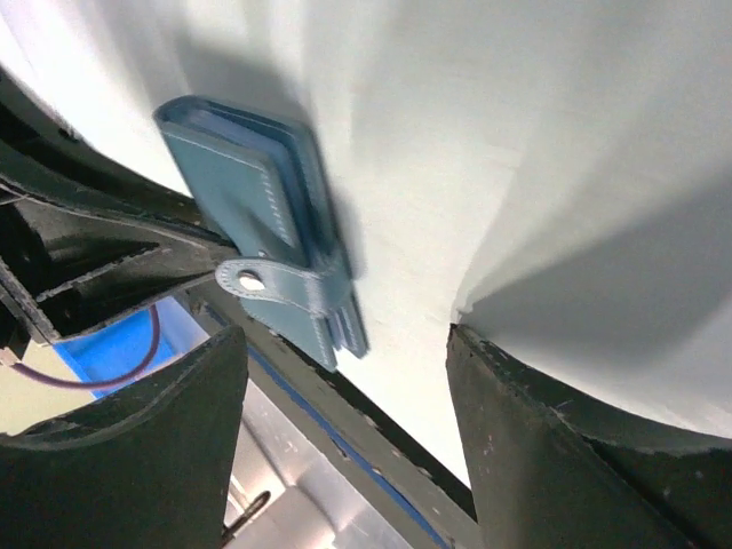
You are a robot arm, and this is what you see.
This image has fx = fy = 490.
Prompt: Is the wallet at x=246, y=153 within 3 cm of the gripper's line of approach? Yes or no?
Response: no

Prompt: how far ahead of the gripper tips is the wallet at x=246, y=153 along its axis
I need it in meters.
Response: 0.039 m

